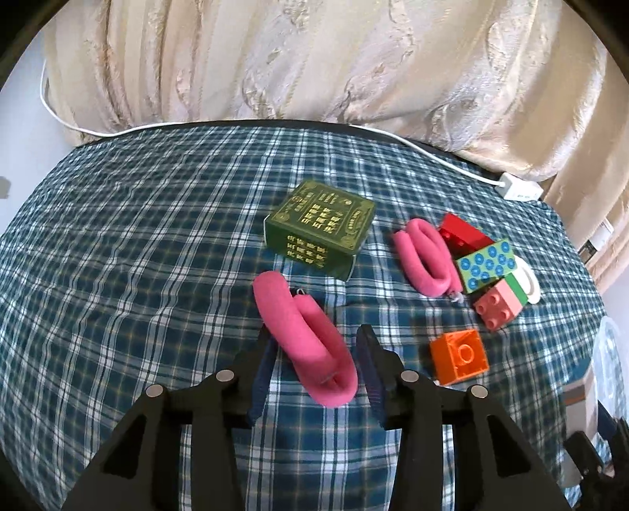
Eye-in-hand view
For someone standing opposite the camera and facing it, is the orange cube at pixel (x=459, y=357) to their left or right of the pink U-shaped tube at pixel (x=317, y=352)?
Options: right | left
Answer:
left
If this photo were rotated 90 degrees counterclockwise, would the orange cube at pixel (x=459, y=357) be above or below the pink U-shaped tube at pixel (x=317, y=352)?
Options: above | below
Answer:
above
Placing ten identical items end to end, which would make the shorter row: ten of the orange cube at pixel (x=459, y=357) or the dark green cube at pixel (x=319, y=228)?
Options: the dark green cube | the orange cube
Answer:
the orange cube
